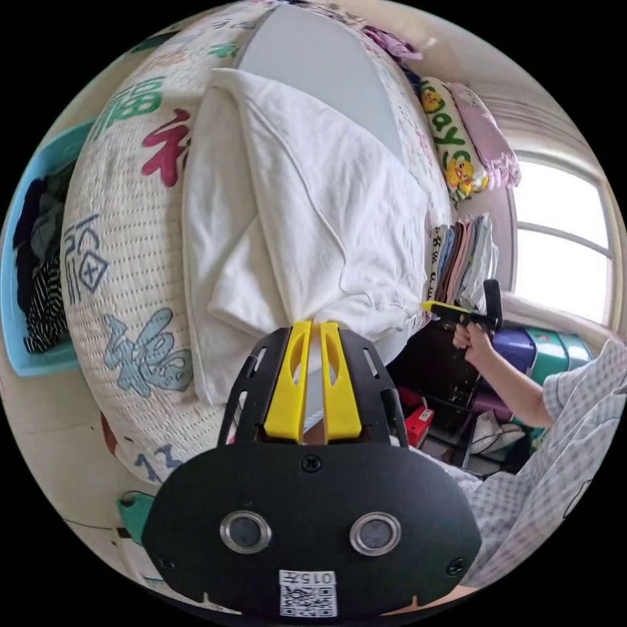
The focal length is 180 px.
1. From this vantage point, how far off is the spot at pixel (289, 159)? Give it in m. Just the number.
0.123
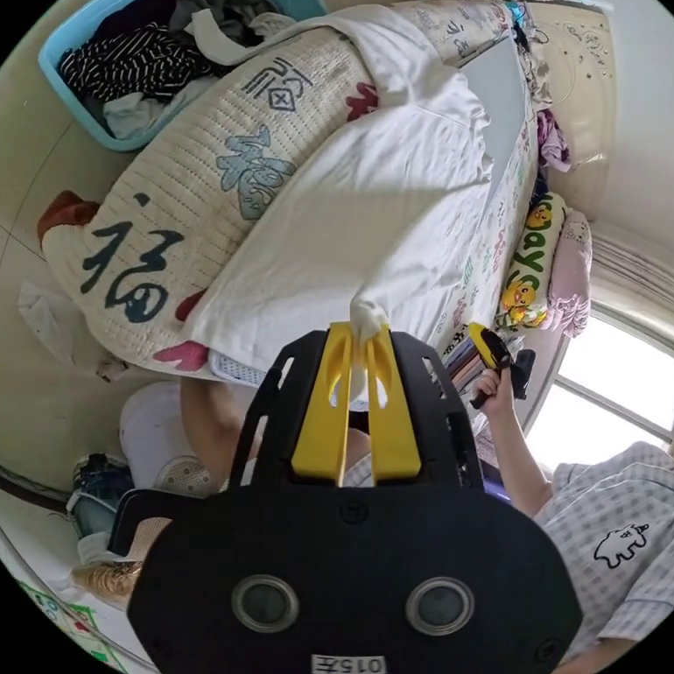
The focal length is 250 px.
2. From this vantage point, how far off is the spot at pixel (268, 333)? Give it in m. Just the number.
0.276
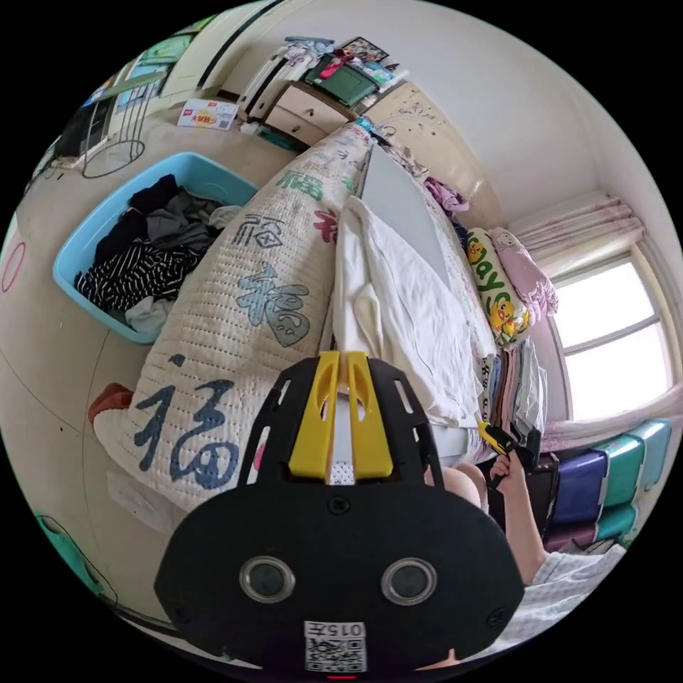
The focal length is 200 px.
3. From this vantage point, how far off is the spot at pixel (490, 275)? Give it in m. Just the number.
1.175
